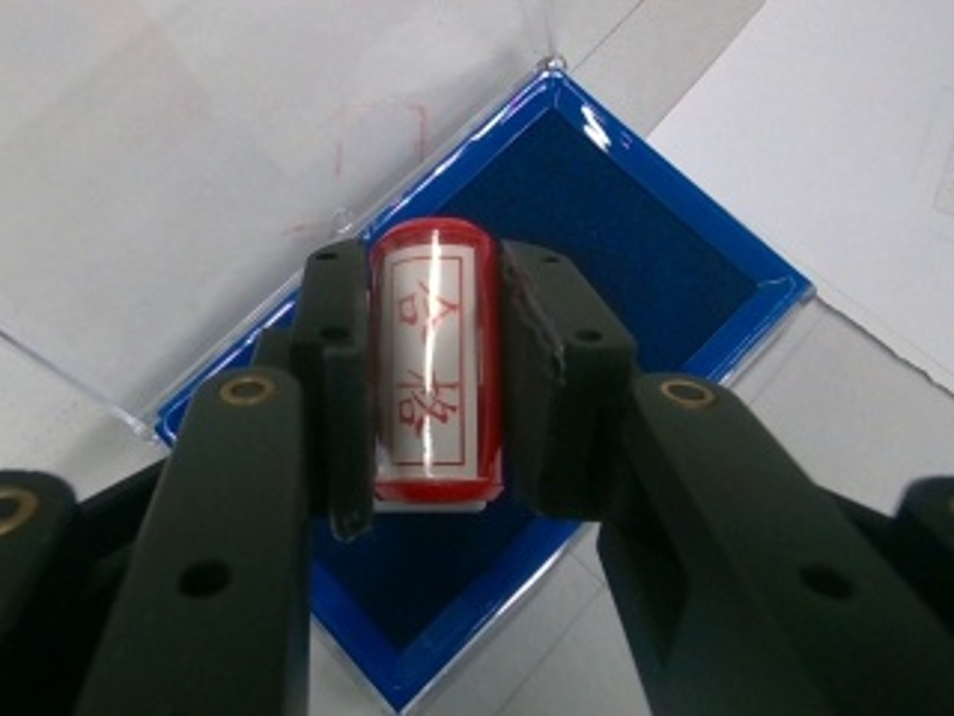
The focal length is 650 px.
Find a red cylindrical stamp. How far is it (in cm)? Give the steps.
Pixel: (433, 261)
Edge pixels: (433, 218), (440, 502)
Span in the image = sqrt((440 - 433)**2 + (502 - 218)**2) = 284 px
Physical span ~ 4.7 cm
Distance = focal length * physical span / span in the image = 650 * 4.7 / 284 = 10.8 cm
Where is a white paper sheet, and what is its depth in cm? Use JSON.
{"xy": [842, 129], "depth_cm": 17.3}
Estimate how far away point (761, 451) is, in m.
0.07
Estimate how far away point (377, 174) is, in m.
0.18
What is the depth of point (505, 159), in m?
0.16
